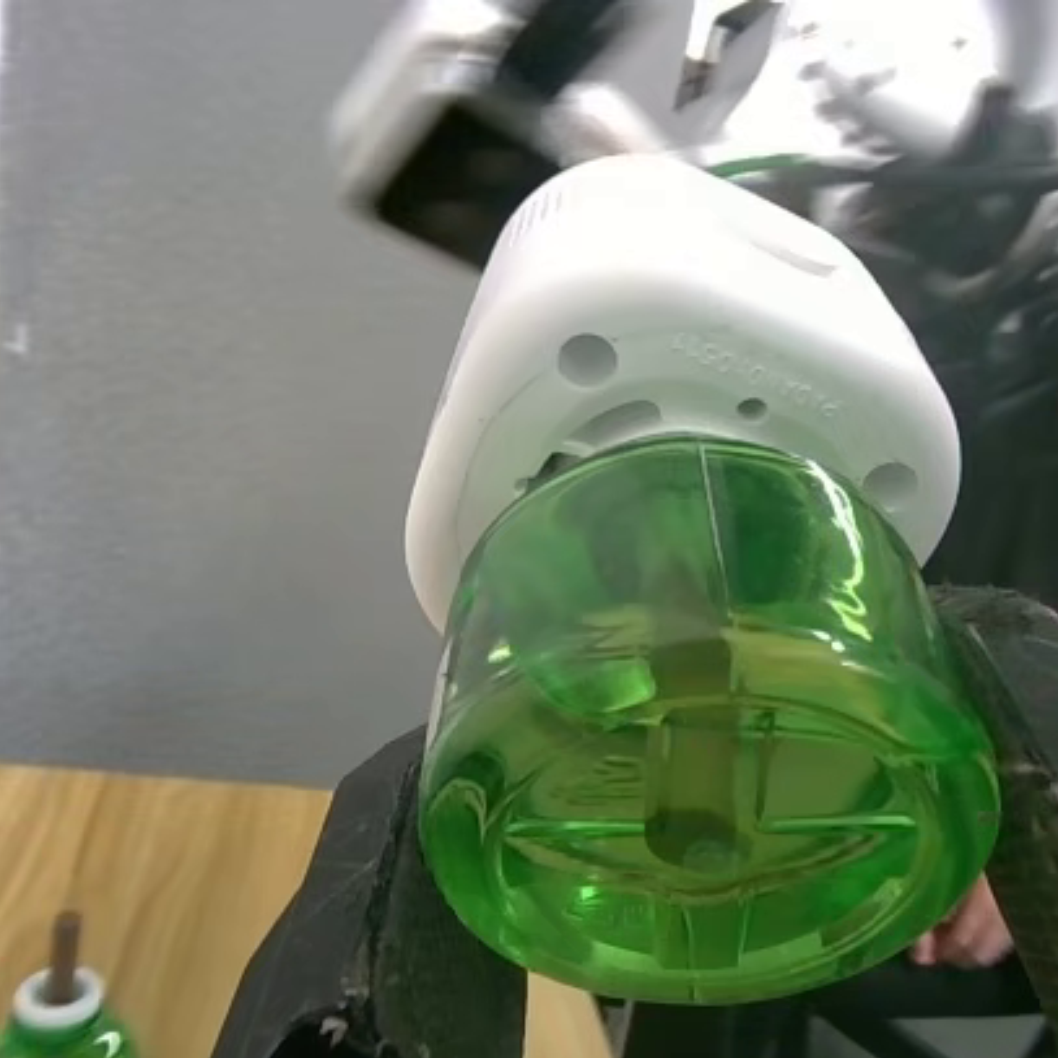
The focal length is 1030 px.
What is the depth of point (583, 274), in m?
0.10
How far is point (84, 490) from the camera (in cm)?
58.1
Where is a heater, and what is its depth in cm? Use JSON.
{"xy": [677, 341], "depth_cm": 9.6}
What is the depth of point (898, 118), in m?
0.28
